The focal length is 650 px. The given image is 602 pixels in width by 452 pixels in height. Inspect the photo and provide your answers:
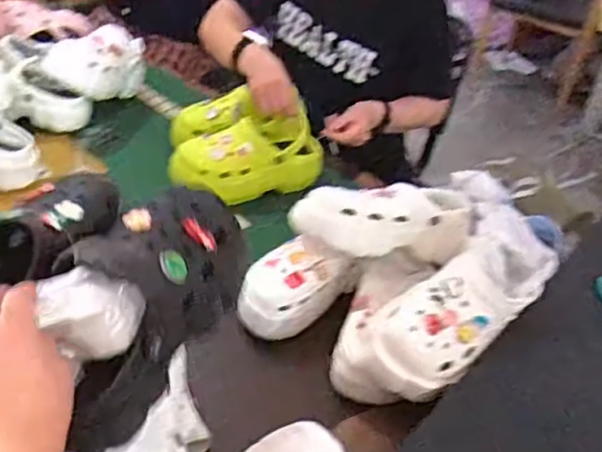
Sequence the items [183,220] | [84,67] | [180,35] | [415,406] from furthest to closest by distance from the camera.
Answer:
[180,35]
[84,67]
[415,406]
[183,220]

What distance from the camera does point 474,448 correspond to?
699 millimetres

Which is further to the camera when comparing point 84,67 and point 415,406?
point 84,67

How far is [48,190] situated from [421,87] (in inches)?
35.99

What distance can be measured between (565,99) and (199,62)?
5.100 ft

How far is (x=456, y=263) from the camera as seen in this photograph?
836 millimetres

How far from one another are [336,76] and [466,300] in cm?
70.1

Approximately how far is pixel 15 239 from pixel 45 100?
2.028 feet

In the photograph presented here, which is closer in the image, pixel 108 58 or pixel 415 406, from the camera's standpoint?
pixel 415 406

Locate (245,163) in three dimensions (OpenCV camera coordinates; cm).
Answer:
(-9.2, -10.3, 107.2)

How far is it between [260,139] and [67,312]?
2.213 ft

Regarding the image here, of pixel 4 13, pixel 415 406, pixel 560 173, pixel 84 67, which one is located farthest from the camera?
pixel 560 173

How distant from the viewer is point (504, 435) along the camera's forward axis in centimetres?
70.4

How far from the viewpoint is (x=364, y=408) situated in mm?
809

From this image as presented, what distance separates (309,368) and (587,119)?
2039 millimetres

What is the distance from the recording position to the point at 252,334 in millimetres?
863

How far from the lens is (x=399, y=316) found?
780 millimetres

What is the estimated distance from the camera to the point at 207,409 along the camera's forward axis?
81.6 cm

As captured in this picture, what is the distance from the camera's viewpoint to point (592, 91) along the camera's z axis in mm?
2495

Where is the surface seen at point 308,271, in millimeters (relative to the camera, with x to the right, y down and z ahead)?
(9, 61, 887)

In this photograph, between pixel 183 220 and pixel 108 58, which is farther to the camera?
pixel 108 58

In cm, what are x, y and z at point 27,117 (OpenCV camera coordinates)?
(-50.0, -19.9, 114.1)

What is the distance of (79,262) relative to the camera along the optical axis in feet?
1.592
